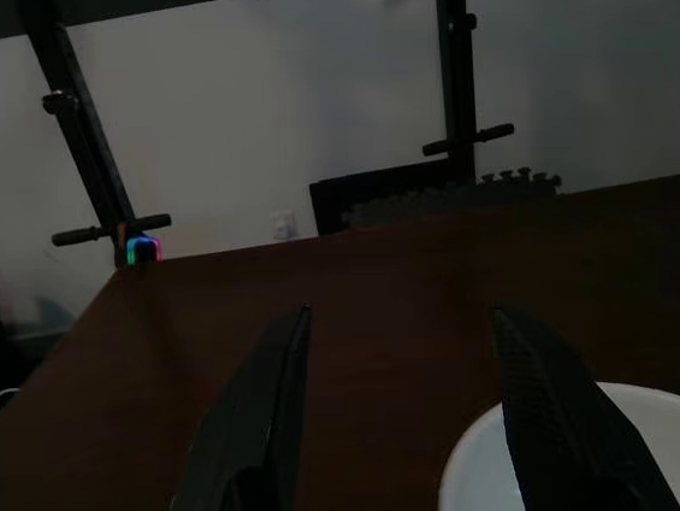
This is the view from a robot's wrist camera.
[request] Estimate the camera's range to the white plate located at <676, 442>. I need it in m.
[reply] 0.212 meters
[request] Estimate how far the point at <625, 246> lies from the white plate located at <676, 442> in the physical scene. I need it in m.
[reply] 0.248 meters
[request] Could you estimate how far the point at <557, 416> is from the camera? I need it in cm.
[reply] 7.5 centimeters
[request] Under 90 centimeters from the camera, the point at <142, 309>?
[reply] yes
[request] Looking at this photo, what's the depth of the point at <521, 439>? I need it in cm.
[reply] 8.8 centimeters
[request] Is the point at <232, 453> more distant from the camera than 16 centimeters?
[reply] no
